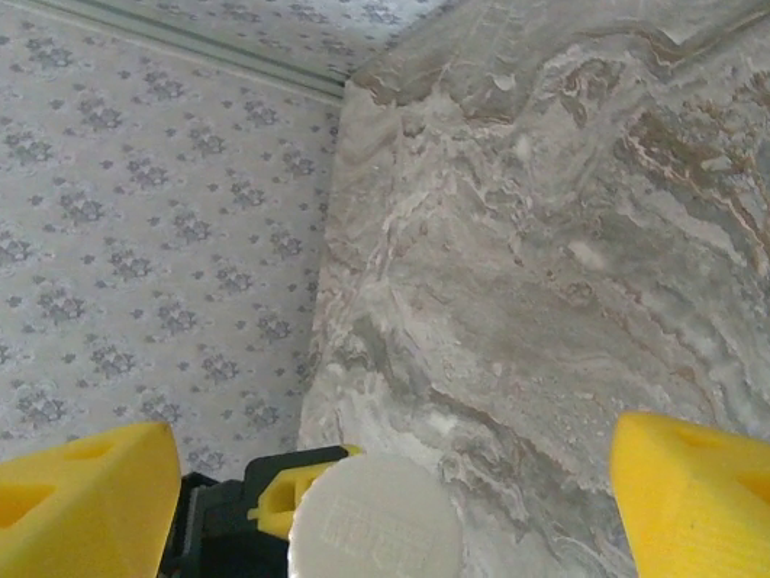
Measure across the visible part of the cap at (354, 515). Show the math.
True size ≈ 3.8 cm
Edge pixels: (295, 515), (454, 515)
Apparent size = 454 − 295 = 159 px
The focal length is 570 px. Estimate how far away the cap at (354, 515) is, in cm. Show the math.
Distance = focal length × true size ÷ apparent size = 570 × 3.8 ÷ 159 = 13.6 cm
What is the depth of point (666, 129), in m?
0.339
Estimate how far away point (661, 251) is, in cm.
32.7
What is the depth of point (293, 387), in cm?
78.0
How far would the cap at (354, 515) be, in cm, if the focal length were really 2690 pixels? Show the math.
Distance = focal length × true size ÷ apparent size = 2690 × 3.8 ÷ 159 = 64.3 cm
